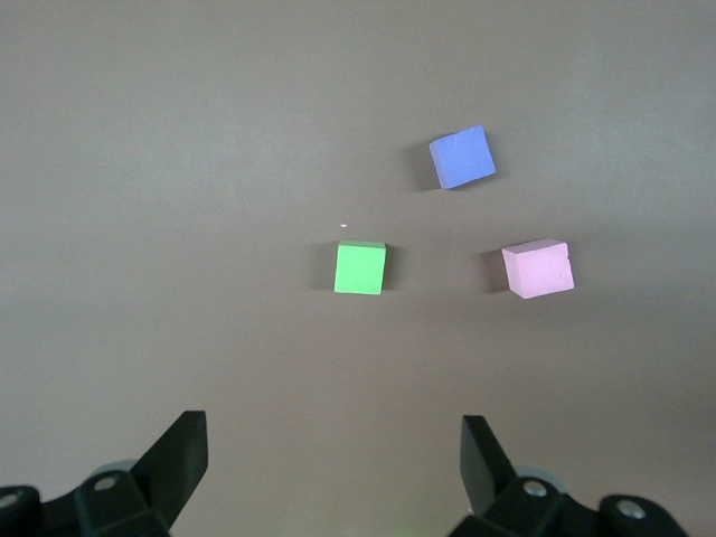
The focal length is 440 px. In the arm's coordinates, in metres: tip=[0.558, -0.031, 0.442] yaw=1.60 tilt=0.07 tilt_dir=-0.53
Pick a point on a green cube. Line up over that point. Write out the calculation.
Green cube: at (361, 260)
Going straight down, the gripper lands at: (365, 276)
Gap right in the picture ≈ -0.004 m
Gap up in the picture ≈ 0.021 m
Picture right, in the arm's axes = (cos(yaw), sin(yaw)) = (cos(1.60), sin(1.60)) = (-0.029, 1.000)
Picture up, in the arm's axes = (-sin(yaw), cos(yaw)) = (-1.000, -0.029)
Move = gap right × picture right + gap up × picture up = -0.004 × (-0.029, 1.000) + 0.021 × (-1.000, -0.029) = (-0.021, -0.005) m
Goal = tip + move = (0.558, -0.031) + (-0.021, -0.005) = (0.537, -0.036) m
Distance to move = √((-0.021)² + (-0.005)²) = 0.022 m
Already lined up (within 0.02 m)? 0.022 ≥ 0.02, so no
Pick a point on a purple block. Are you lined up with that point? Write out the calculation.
Purple block: at (461, 153)
Going straight down, the gripper lands at: (365, 276)
Gap right in the picture ≈ 0.117 m
Gap up in the picture ≈ 0.148 m
Picture right, in the arm's axes = (cos(yaw), sin(yaw)) = (cos(1.60), sin(1.60)) = (-0.029, 1.000)
Picture up, in the arm's axes = (-sin(yaw), cos(yaw)) = (-1.000, -0.029)
Move = gap right × picture right + gap up × picture up = 0.117 × (-0.029, 1.000) + 0.148 × (-1.000, -0.029) = (-0.151, 0.113) m
Goal = tip + move = (0.558, -0.031) + (-0.151, 0.113) = (0.407, 0.082) m
Distance to move = √((-0.151)² + 0.113²) = 0.189 m
Lined up (within 0.02 m)? 0.189 ≥ 0.02, so no
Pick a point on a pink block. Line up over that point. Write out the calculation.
Pink block: at (538, 265)
Going straight down, the gripper lands at: (365, 276)
Gap right in the picture ≈ 0.214 m
Gap up in the picture ≈ 0.011 m
Picture right, in the arm's axes = (cos(yaw), sin(yaw)) = (cos(1.60), sin(1.60)) = (-0.029, 1.000)
Picture up, in the arm's axes = (-sin(yaw), cos(yaw)) = (-1.000, -0.029)
Move = gap right × picture right + gap up × picture up = 0.214 × (-0.029, 1.000) + 0.011 × (-1.000, -0.029) = (-0.017, 0.214) m
Goal = tip + move = (0.558, -0.031) + (-0.017, 0.214) = (0.541, 0.183) m
Distance to move = √((-0.017)² + 0.214²) = 0.215 m
Already lined up (within 0.02 m)? 0.215 ≥ 0.02, so no
